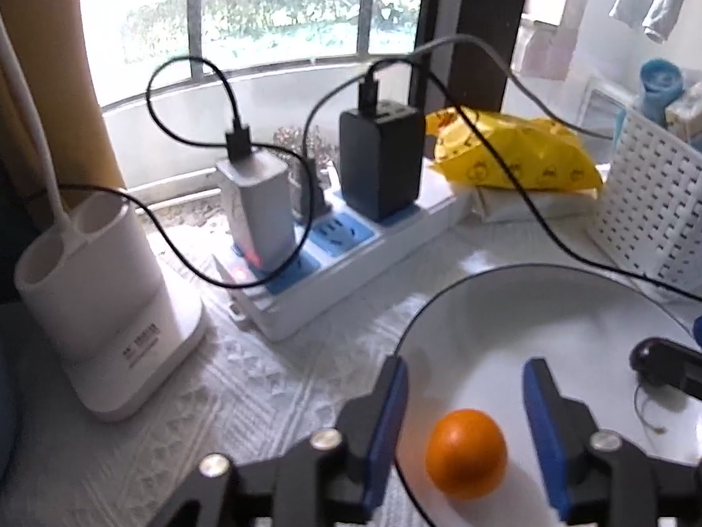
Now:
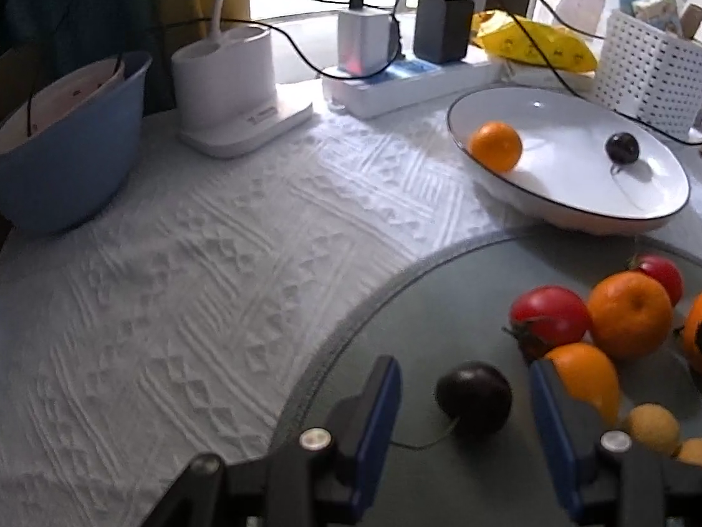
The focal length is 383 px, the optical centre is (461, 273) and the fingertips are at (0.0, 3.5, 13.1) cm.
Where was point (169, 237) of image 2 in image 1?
out of view
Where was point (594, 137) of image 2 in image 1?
[608, 335]
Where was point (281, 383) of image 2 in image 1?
out of view
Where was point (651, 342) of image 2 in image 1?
out of view
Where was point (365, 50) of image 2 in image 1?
[259, 238]
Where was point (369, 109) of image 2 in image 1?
[278, 331]
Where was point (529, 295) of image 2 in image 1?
out of view
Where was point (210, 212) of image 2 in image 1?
out of view
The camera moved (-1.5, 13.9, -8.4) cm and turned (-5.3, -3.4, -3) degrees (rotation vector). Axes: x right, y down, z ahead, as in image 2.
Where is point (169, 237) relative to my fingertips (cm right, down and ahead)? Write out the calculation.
In image 1: out of view, so can't triangulate
Estimated depth ≈ 17.2 cm
Right of the camera ≈ -16.7 cm
Down from the camera ≈ -2.1 cm
From the fingertips = (right, down, depth) - fingertips = (-16.7, -2.1, 17.2) - (0.0, 3.5, 13.1) = (-16.7, -5.6, 4.1) cm
If I closed now, would that point be between the fingertips? no
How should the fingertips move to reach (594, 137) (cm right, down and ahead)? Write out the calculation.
In image 1: (608, 335)
Lens distortion: too large to triangulate
Estimated depth ≈ 30.1 cm
Right of the camera ≈ 11.5 cm
Down from the camera ≈ -11.7 cm
From the fingertips = (right, down, depth) - fingertips = (11.5, -11.7, 30.1) - (0.0, 3.5, 13.1) = (11.5, -15.2, 17.0) cm
If I closed now, would that point be between the fingertips? no
